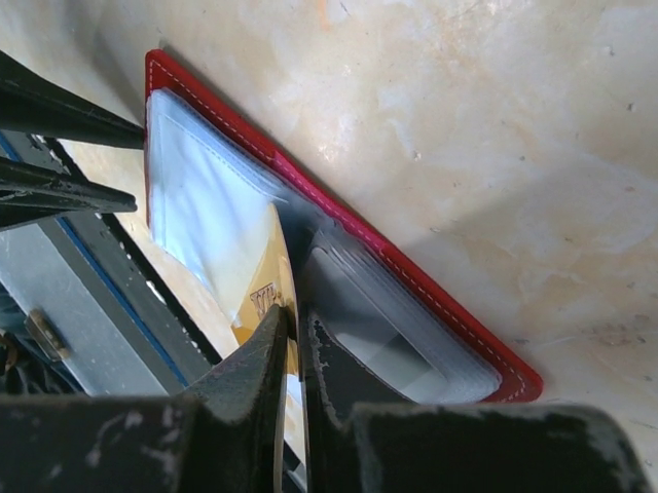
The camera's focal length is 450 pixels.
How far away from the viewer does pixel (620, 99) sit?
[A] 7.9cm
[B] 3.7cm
[A]

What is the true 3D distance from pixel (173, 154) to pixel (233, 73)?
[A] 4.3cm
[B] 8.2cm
[A]

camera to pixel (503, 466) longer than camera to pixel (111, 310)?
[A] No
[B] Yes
[A]

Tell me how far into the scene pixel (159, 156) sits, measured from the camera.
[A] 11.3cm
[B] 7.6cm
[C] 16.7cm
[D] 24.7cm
[C]

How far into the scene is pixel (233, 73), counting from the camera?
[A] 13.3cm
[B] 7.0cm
[A]

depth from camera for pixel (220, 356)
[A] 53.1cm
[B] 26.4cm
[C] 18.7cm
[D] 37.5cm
[B]

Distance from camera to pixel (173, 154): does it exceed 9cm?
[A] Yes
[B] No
[A]

